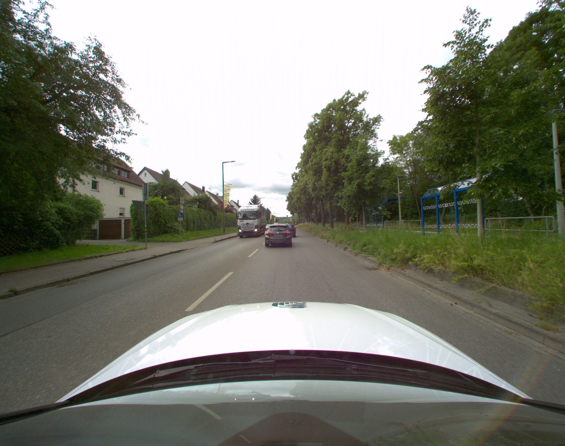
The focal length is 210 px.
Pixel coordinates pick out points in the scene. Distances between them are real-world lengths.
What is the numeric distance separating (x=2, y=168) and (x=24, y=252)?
3.98 meters

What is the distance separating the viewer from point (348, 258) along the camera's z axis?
29.6 feet

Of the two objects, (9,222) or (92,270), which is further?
(9,222)

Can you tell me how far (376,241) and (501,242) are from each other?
165 inches

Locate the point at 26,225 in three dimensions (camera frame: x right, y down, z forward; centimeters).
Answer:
(-1240, 16, 1007)

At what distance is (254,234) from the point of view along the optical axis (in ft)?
82.5

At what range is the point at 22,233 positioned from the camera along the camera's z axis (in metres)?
10.0

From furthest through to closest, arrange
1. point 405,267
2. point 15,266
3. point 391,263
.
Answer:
point 15,266
point 391,263
point 405,267

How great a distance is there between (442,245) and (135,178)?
133 feet

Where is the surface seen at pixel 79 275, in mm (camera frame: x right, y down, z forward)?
(-6662, 1701, 6798)

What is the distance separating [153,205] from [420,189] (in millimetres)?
31131

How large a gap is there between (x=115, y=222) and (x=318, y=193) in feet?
75.1

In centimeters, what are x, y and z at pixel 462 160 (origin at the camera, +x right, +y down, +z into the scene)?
(548, -188, 657)

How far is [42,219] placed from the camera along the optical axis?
10.5 meters

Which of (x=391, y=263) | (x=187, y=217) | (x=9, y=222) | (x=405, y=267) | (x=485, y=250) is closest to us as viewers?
(x=485, y=250)

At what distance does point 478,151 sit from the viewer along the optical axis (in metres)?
5.88

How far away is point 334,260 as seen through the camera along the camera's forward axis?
337 inches

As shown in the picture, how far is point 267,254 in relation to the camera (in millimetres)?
10536

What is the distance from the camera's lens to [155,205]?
20.1m

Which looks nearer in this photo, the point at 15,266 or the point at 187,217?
the point at 15,266

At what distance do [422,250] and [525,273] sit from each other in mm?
2338

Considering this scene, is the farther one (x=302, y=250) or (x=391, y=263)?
(x=302, y=250)

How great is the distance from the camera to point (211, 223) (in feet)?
103
